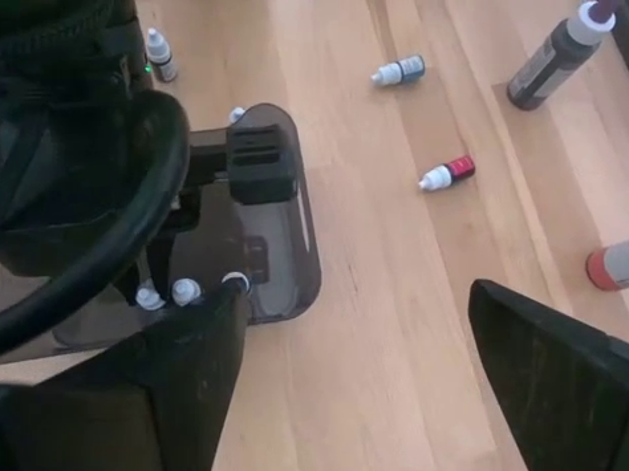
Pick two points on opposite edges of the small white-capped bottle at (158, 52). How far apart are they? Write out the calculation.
Actual span ≈ 4.4 cm
Edges: (148, 29), (171, 80)
Span in the image = sqrt((171 - 148)^2 + (80 - 29)^2) = 56 px
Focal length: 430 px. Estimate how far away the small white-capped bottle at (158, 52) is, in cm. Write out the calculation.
Distance from the camera = focal length * actual span / span in the image = 430 * 4.4 / 56 = 33.8 cm
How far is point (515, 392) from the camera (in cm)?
8.7
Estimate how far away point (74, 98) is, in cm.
15.0
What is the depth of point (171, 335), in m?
0.076
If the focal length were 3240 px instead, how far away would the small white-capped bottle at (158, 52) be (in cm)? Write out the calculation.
Distance from the camera = focal length * actual span / span in the image = 3240 * 4.4 / 56 = 254.6 cm
